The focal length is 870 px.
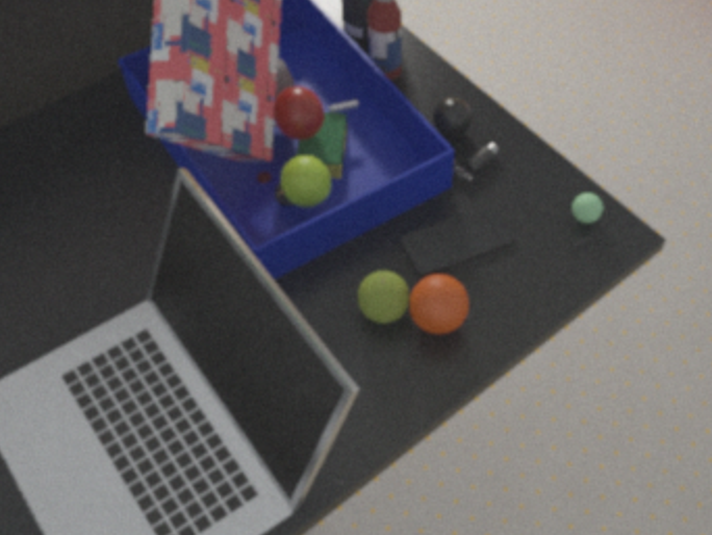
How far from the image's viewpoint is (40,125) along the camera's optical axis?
1.314m

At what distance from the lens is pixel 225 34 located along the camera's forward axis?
3.582ft

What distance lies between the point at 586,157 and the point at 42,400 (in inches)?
63.67

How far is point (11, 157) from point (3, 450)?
457mm

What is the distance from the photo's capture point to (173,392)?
104.5cm

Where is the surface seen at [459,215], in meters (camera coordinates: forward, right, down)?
(1.187, 0.141, -0.071)

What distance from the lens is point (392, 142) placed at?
1.273m

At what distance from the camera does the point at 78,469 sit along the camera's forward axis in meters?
0.997

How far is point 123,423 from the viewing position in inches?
40.36

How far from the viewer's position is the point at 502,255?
1157 millimetres

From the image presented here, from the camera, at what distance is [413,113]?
1213mm

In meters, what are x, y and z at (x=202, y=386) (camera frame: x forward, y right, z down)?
(1.050, -0.179, 0.140)

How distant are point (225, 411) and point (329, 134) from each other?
429mm

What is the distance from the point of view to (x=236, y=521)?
0.954 metres

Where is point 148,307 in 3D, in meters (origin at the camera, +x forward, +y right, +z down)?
(1.116, -0.256, 0.050)
